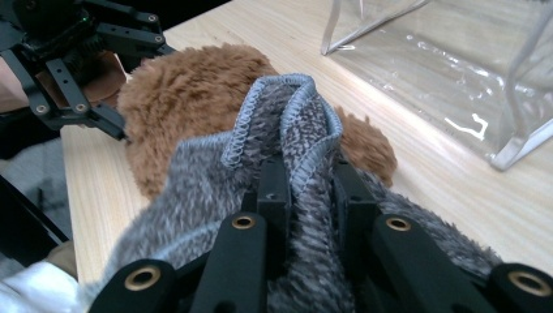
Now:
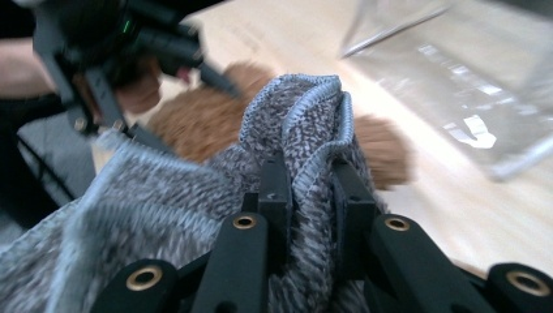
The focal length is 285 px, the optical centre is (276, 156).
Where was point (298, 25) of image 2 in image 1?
[279, 27]
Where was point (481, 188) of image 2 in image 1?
[482, 179]
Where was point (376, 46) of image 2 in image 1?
[359, 40]
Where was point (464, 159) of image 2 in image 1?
[461, 149]
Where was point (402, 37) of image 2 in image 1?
[386, 29]
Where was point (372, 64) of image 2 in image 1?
[356, 59]
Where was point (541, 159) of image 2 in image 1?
[544, 143]
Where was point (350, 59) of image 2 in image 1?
[333, 55]
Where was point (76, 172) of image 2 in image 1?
hidden
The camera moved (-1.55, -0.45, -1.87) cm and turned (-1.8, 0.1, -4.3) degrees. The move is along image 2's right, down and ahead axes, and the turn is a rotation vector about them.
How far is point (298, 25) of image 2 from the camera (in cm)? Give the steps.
In image 1: (279, 27)
Lens distortion: small
Corrected for the turn = (279, 27) rotated by (1.8, -0.1, 4.3) degrees = (289, 17)
Parallax in x = 289 − 298 = -9 px, too small to triangulate
Estimated depth ≈ 46.6 cm
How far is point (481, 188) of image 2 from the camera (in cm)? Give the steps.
In image 1: (482, 179)
Lens distortion: small
Corrected for the turn = (482, 179) rotated by (1.8, -0.1, 4.3) degrees = (479, 185)
Parallax in y = 185 − 188 = -3 px, too small to triangulate
Estimated depth ≈ 24.7 cm
